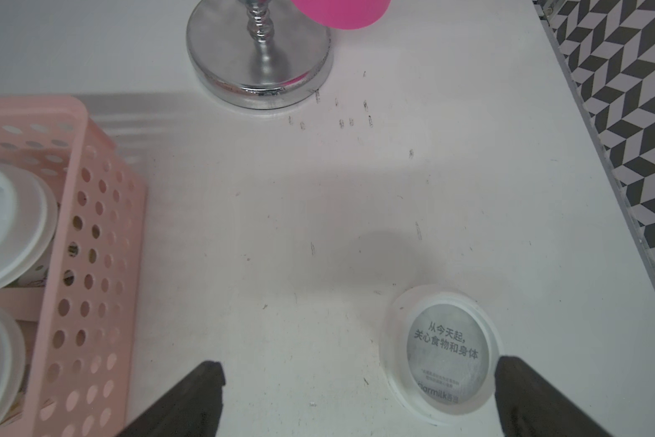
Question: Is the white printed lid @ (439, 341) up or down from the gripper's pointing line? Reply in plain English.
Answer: To aim directly at the white printed lid @ (439, 341), the end effector must shift, in its own frame, down.

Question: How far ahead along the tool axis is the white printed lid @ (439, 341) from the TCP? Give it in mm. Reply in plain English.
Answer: About 58 millimetres, forward only.

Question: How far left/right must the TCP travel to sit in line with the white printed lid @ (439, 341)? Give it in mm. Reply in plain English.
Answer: 56 millimetres right to line up with the white printed lid @ (439, 341).

